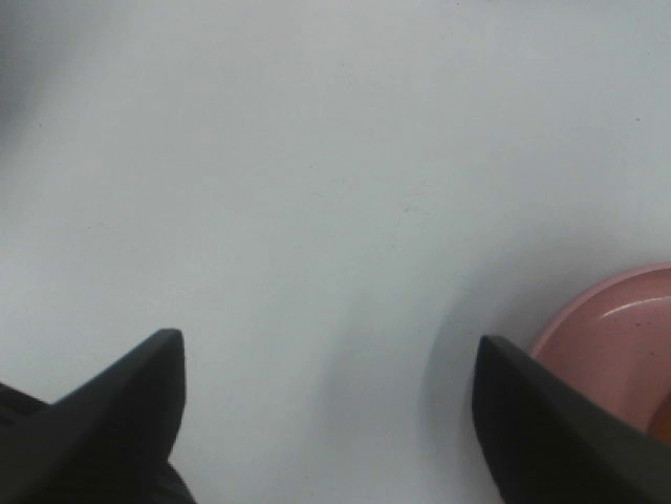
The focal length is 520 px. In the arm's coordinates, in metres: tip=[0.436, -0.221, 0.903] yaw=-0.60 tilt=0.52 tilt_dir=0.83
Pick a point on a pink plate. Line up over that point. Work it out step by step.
Pink plate: pixel (612, 336)
Going straight down, the gripper lands at: (303, 338)
Error right in the image ≈ 0.156 m
Error up in the image ≈ 0.002 m
Image right, in the arm's axes = (cos(yaw), sin(yaw)) = (cos(-0.60), sin(-0.60)) = (0.825, -0.565)
Image up, in the arm's axes = (-sin(yaw), cos(yaw)) = (0.565, 0.825)
Move = error right × image right + error up × image up = 0.156 × (0.825, -0.565) + 0.002 × (0.565, 0.825) = (0.130, -0.086) m
Goal = tip + move = (0.436, -0.221) + (0.130, -0.086) = (0.566, -0.307) m
Distance to move = √(0.130² + (-0.086)²) = 0.156 m
Lined up before moving (within 0.02 m)? 0.156 ≥ 0.02, so no
